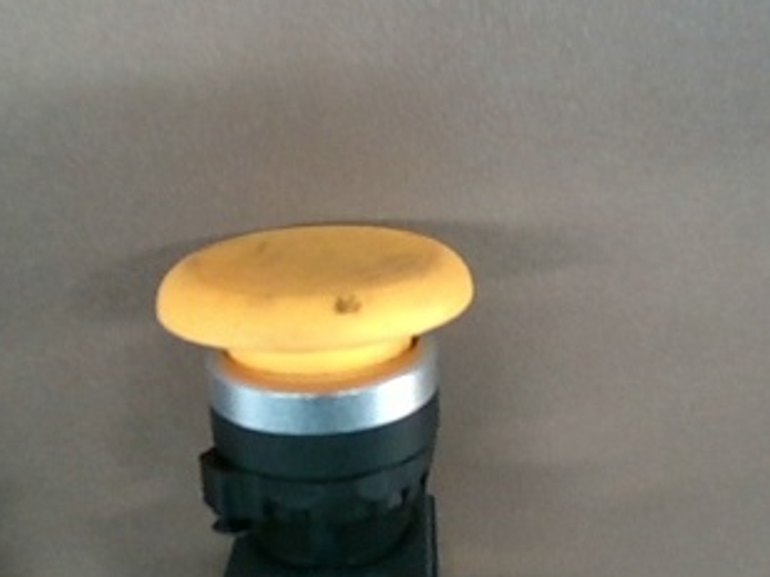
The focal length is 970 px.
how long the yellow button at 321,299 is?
Taking its longest dimension, the yellow button at 321,299 measures about 3.9cm.
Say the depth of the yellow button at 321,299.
The yellow button at 321,299 lies at roughly 11.3cm from the camera.
